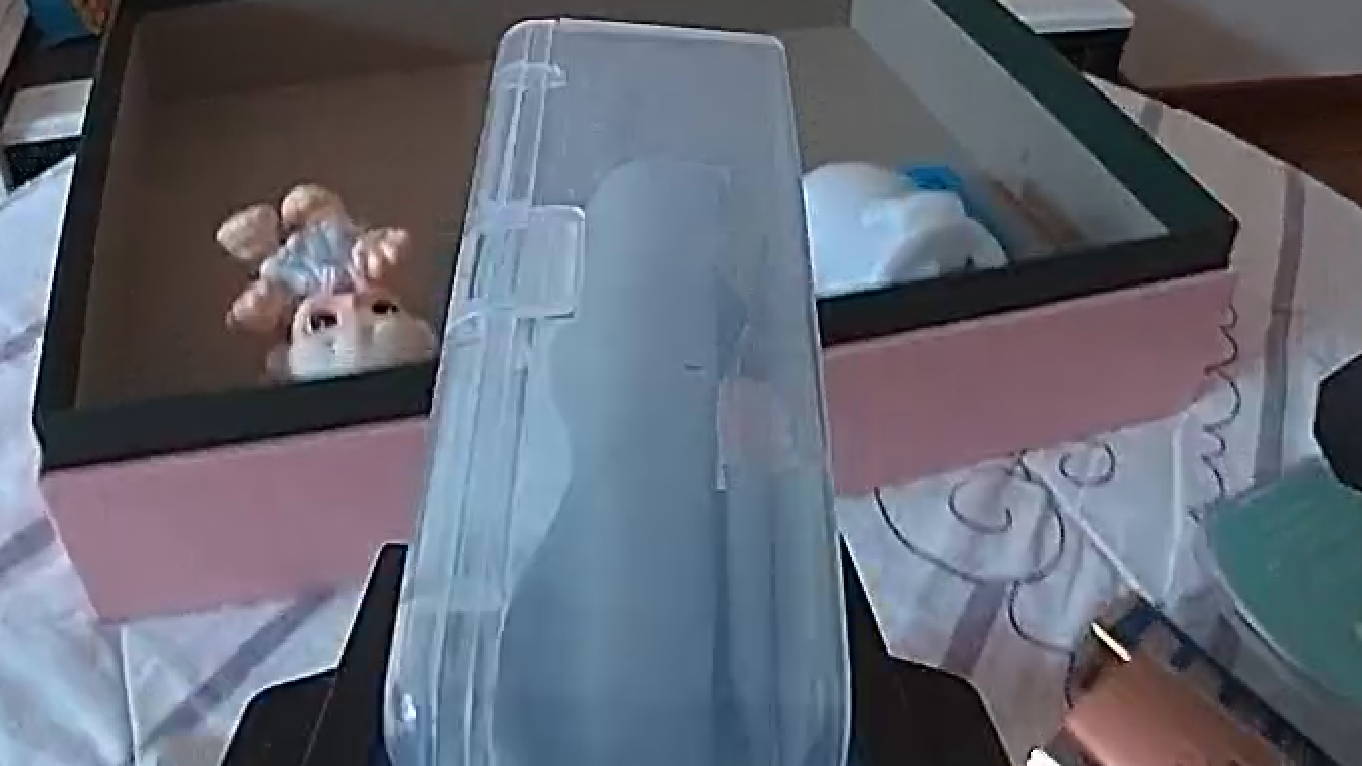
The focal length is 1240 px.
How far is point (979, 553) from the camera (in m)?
0.266
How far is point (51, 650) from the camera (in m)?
0.240
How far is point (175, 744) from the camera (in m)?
0.223
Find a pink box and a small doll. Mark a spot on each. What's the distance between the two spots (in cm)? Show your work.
Pink box: at (340, 63), depth: about 43.4 cm
Small doll: at (318, 282), depth: about 28.8 cm
Offset in the image plane: about 8.0 cm
Depth offset = 43.4 - 28.8 = 14.6 cm
Total distance = sqrt(offset in the image plane^2 + depth offset^2) = sqrt(8.0^2 + 14.6^2) = 16.6 cm
